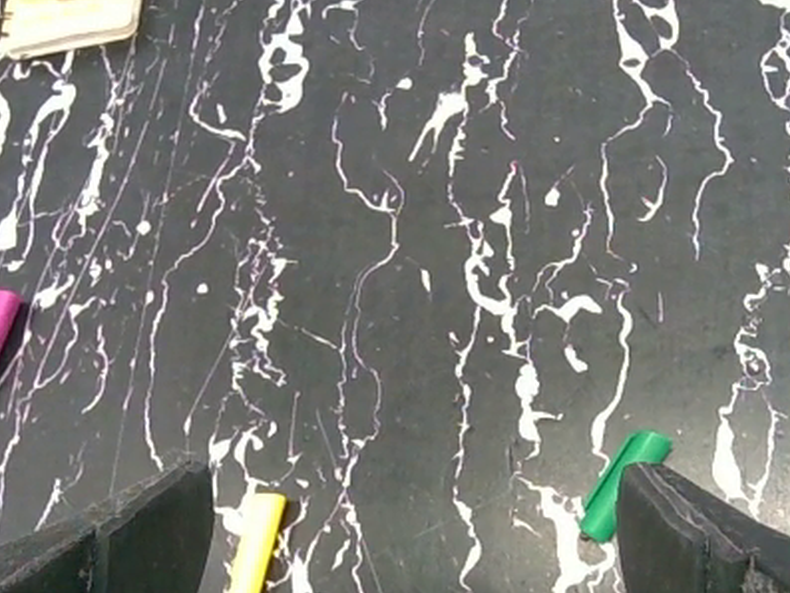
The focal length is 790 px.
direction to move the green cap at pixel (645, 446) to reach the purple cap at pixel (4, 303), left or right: left
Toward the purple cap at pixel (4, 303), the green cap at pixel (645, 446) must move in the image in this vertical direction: up.
